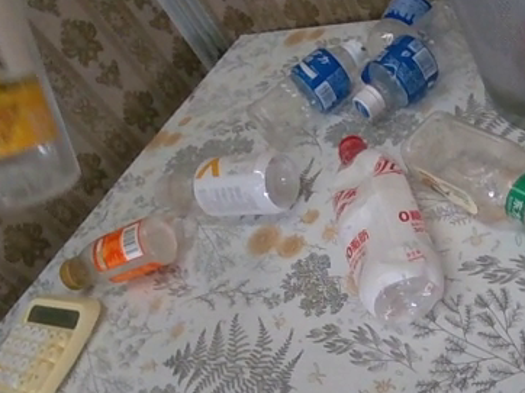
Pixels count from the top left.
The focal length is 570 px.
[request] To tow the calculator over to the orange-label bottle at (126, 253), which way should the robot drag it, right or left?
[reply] right
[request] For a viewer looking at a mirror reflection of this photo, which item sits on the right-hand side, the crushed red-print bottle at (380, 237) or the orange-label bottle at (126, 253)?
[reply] the orange-label bottle
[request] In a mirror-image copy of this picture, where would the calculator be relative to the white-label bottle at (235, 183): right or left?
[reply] right
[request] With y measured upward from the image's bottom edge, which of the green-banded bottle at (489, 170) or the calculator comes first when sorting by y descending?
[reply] the green-banded bottle
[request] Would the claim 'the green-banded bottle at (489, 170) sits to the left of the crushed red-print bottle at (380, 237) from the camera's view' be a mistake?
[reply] yes
